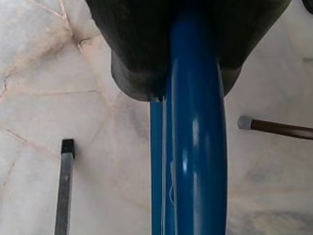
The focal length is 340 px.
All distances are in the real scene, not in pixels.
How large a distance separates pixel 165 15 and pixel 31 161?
62.4 cm

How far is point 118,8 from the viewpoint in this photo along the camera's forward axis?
0.064 m

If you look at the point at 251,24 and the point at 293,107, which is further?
the point at 293,107

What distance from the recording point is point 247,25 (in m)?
0.067

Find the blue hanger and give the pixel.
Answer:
(196, 167)

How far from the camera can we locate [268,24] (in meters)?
0.071

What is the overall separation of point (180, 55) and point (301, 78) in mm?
648

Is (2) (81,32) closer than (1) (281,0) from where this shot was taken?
No

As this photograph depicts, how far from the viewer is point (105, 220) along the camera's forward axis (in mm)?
649

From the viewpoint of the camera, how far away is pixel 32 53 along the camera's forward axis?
0.614 m

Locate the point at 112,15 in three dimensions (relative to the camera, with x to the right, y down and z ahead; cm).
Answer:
(-0.8, -2.0, 6.5)

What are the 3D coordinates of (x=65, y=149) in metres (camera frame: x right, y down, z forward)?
(-0.165, 0.058, 0.619)

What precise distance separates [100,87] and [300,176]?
0.429 m

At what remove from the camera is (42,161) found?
63.4 cm

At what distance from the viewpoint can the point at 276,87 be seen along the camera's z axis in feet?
2.101

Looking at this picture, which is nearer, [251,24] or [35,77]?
[251,24]

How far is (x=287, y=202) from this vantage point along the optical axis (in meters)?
0.664

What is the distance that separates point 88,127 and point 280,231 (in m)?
0.435
